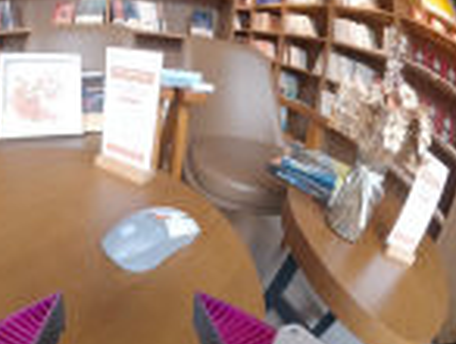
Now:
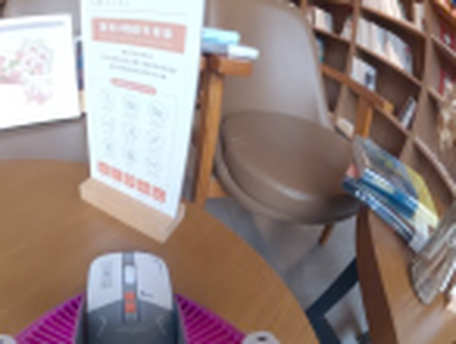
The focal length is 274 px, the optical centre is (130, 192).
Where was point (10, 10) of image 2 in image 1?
[32, 45]
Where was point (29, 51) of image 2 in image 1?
[47, 81]
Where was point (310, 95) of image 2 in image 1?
[268, 122]
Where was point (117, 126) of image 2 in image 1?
[119, 121]
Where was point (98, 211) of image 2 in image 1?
[105, 170]
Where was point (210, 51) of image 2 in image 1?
[178, 87]
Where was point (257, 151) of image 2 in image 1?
[215, 160]
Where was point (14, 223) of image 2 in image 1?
[55, 173]
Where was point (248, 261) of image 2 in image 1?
[191, 194]
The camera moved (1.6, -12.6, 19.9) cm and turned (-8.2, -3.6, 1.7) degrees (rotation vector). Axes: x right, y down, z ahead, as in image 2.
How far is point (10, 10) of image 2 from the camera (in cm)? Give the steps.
Match in image 1: (32, 45)
Lens distortion: too large to triangulate
Estimated depth ≈ 65.1 cm
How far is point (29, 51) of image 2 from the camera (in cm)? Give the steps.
Match in image 1: (47, 81)
Lens distortion: too large to triangulate
Estimated depth ≈ 59.0 cm
